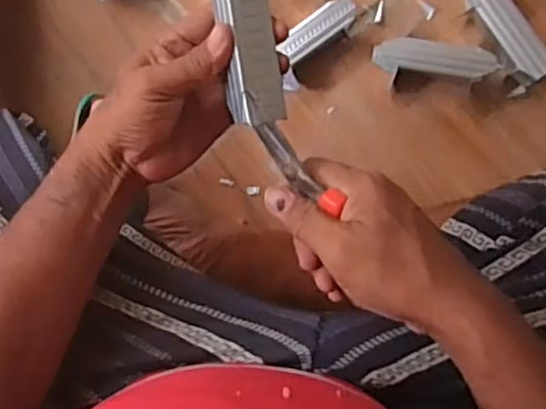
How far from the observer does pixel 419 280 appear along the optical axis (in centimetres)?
39.6

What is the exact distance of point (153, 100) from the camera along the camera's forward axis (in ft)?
1.403

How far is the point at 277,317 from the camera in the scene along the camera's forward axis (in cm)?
49.7

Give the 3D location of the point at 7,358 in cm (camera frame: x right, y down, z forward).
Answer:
(-16.8, 9.7, 40.5)

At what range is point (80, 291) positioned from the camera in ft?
1.471

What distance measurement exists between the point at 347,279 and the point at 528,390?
0.109 meters

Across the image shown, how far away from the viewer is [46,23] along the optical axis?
0.643 m

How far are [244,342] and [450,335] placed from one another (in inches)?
5.96

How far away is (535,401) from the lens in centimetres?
39.0

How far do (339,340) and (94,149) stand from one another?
220mm

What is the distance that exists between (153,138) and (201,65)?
0.061 metres

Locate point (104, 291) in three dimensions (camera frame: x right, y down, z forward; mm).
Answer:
(-128, 65, 487)

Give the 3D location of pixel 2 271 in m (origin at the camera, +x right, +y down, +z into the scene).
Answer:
(-0.177, 0.044, 0.413)

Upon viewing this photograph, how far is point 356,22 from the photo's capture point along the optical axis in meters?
0.644

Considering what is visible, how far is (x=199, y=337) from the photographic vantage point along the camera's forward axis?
0.489 m

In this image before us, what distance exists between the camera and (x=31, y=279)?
41.9cm

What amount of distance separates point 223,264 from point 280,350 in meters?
0.116
